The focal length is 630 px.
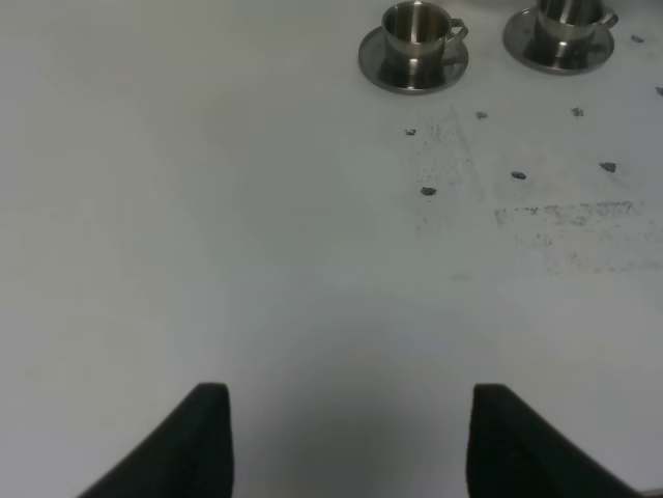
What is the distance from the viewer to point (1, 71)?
0.556m

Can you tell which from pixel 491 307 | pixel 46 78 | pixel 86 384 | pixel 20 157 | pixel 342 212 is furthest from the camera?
pixel 46 78

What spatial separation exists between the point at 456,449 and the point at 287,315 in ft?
0.429

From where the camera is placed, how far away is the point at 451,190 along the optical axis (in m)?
0.466

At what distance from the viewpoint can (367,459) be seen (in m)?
0.348

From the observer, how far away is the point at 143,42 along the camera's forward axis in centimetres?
57.8

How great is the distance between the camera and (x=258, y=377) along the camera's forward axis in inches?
14.87

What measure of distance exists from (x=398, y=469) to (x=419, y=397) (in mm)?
44

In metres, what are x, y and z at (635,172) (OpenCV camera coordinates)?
(0.223, -0.060, 0.474)

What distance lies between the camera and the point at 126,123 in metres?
0.513

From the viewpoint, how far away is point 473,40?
57.3 cm

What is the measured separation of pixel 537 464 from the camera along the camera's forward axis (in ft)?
0.294

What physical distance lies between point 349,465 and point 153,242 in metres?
0.205

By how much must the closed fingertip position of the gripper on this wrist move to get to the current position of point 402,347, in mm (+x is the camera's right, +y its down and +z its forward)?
(37, 28, 265)

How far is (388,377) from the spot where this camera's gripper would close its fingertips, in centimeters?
25.8

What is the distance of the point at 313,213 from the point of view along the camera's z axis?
1.491 feet

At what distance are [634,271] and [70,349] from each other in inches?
14.39

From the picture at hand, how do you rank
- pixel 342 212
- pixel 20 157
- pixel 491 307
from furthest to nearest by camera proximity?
pixel 20 157
pixel 342 212
pixel 491 307

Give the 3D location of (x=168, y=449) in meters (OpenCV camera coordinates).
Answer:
(-0.025, 0.029, 0.093)

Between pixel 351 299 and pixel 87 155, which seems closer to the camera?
pixel 351 299

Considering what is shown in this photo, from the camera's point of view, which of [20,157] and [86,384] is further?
[20,157]

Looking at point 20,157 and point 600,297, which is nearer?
point 600,297

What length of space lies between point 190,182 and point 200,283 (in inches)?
3.70

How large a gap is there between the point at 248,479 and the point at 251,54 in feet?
1.231

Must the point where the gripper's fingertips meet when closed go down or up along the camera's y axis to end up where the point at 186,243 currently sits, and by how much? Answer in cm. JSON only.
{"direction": "up", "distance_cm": 3.7}

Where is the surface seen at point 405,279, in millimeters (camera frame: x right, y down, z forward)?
(46, 18, 419)

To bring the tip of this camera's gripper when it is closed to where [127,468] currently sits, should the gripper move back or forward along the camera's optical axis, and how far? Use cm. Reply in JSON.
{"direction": "back", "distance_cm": 3.5}
